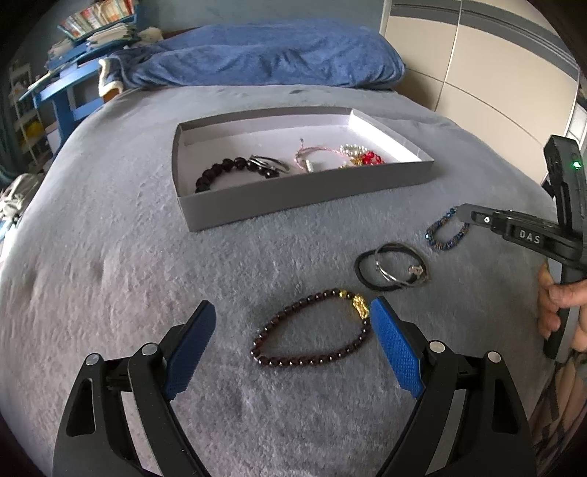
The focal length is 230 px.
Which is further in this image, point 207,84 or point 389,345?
point 207,84

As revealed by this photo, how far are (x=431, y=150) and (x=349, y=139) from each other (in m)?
0.20

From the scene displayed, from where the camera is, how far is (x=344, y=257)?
0.545ft

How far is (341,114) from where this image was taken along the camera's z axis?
340mm

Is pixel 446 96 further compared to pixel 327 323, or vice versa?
pixel 446 96

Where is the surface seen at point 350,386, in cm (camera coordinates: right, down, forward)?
(3.1, 7.9, 10.4)

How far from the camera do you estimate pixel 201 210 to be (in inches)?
6.13

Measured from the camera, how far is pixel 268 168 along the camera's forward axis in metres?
0.22

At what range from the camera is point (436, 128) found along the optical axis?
50.8 centimetres

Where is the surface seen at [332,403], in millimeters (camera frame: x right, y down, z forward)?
(20, 85, 97)

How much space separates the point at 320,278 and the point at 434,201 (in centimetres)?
19.1

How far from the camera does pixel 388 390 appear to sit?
10.1cm

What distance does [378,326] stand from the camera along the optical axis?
0.10 meters

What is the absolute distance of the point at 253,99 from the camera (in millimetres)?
459

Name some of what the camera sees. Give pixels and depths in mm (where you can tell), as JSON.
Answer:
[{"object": "grey blanket", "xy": [109, 257], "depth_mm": 144}, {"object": "gold charm", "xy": [361, 307], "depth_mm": 135}, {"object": "pale wardrobe", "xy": [477, 73]}, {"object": "blue beaded bracelet", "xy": [445, 235]}, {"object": "black bead bracelet", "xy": [218, 170]}, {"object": "grey shallow box", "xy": [304, 197], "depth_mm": 192}]

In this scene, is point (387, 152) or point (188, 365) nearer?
point (188, 365)

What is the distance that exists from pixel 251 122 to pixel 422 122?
0.54m

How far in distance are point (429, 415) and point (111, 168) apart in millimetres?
383
